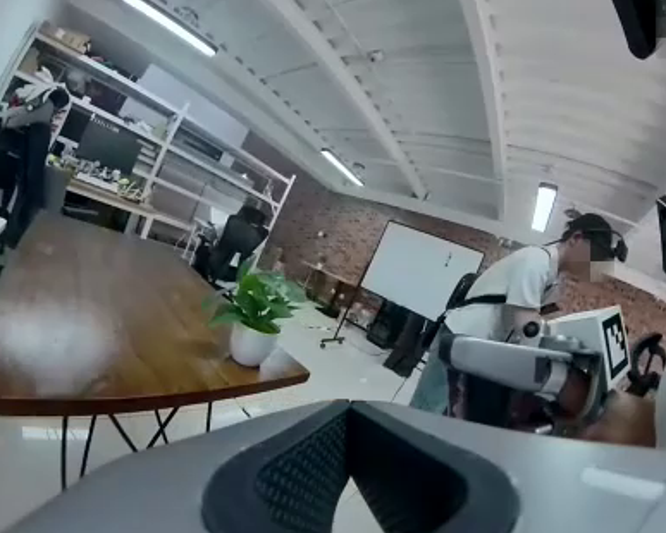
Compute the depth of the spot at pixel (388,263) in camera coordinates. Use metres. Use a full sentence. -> The estimated depth of the spot at pixel (388,263) from the camera is 2.971 m.
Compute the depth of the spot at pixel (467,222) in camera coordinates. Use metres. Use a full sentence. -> The estimated depth of the spot at pixel (467,222) from the camera is 3.933 m.
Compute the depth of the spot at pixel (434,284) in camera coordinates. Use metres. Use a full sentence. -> The estimated depth of the spot at pixel (434,284) from the camera is 2.654 m.
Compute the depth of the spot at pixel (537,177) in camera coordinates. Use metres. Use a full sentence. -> The estimated depth of the spot at pixel (537,177) from the camera is 2.534 m.
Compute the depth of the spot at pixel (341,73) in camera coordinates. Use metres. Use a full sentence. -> The estimated depth of the spot at pixel (341,73) from the camera is 2.333 m.
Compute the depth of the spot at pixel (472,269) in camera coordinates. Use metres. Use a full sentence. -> The estimated depth of the spot at pixel (472,269) from the camera is 2.470 m.
